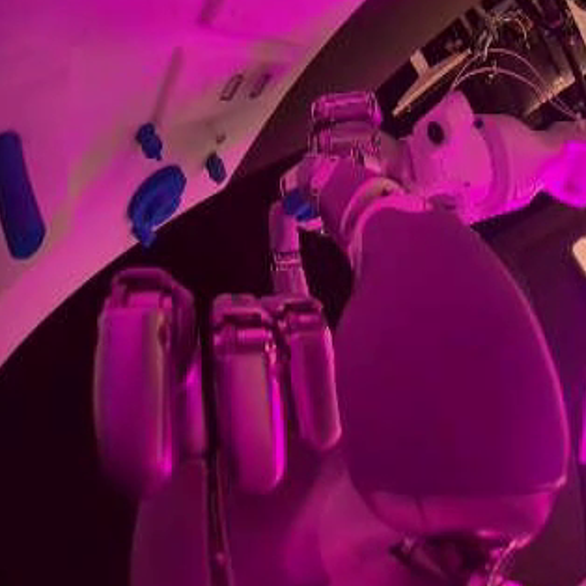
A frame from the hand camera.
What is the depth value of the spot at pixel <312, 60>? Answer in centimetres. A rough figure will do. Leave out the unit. 23
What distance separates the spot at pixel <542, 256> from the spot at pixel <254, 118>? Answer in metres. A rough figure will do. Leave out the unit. 3.33
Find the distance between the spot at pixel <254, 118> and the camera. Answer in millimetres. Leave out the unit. 261
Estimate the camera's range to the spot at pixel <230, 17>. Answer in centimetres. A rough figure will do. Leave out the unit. 11
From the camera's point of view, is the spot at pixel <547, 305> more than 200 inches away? No.
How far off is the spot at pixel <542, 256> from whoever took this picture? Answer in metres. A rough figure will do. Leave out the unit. 1.94
